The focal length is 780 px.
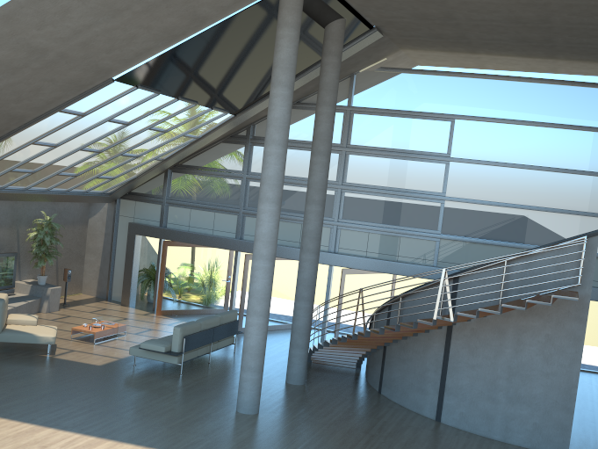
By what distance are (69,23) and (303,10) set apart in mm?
4206

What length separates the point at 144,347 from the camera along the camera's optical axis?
14.6m

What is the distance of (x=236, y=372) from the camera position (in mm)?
15309

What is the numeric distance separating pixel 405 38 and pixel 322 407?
7993 millimetres

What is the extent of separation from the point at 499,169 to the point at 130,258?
992cm

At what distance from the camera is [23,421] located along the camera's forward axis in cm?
1113

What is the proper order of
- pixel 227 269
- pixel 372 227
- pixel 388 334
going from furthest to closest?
pixel 227 269 → pixel 372 227 → pixel 388 334

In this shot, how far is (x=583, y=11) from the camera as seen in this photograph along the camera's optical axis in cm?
1286

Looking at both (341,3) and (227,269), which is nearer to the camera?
(341,3)

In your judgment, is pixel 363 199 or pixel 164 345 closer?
pixel 164 345

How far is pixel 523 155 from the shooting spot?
1751 centimetres

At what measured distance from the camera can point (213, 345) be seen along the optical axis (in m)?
16.0

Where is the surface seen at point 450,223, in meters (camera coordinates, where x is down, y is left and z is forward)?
(-0.02, -3.49, 17.91)

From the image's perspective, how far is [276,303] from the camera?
65.5 feet

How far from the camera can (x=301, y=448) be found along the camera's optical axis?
11.3 meters

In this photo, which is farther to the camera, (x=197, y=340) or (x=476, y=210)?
(x=476, y=210)

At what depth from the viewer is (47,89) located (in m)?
12.8

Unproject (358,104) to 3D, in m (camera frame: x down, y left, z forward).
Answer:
(-2.84, -1.41, 18.48)

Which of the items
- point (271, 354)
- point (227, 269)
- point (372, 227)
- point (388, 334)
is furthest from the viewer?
point (227, 269)

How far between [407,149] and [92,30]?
8783 millimetres

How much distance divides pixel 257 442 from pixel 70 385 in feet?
12.4

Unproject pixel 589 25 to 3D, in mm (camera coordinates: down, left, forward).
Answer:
(-3474, -5072, 13700)

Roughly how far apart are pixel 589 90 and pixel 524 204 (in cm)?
285
